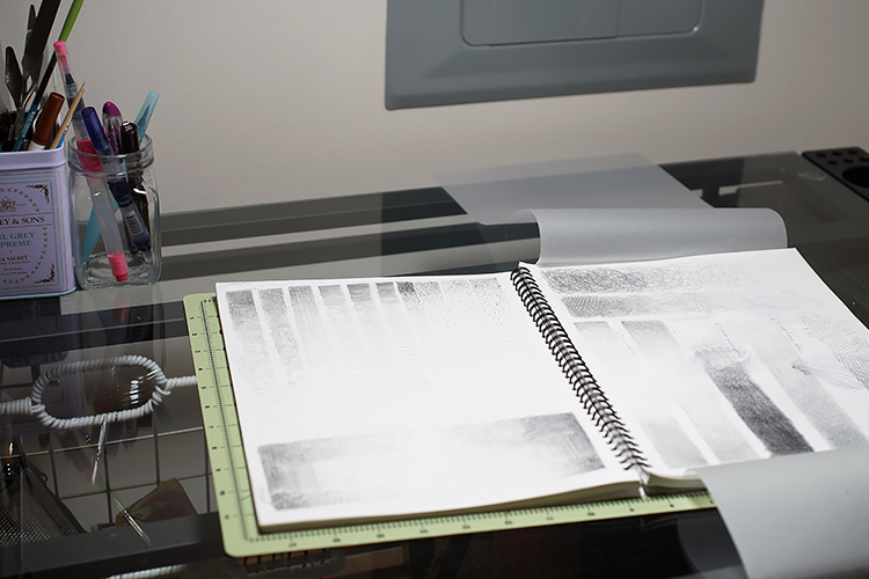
Which one is closer to the lens, the glass pencil jar or the green cutting mat, in this image? Return JSON. Answer: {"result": "green cutting mat"}
If you stretched a string from point column 421, row 205 straight to the black pen at pixel column 134, row 174, how long would it be? In cm, please. Round it. Return JSON. Answer: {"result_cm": 30}
Give an estimate of the distance between the green cutting mat at pixel column 351, row 534 and the sketchbook page at pixel column 398, row 398. In cm, please. Round it. Return JSON. Answer: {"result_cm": 12}
In this picture, how far from the camera is the sketchbook page at pixel column 398, row 398? In cm, please. Round it. Return JSON. Answer: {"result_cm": 88}
How far off is the glass pencil jar at pixel column 114, row 215 from the blue pen at pixel column 117, row 181? In cm, please. Round it. Return JSON. Answer: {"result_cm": 3}
How far away does the black pen at pixel column 134, row 174 sit from the point where this was shot? In cm, please. Round it. Return JSON. Answer: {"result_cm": 100}
For this image, determine the depth of the spiral wire binding at pixel column 577, row 372. In cm, please. Round it. Return JSON. Answer: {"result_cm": 91}
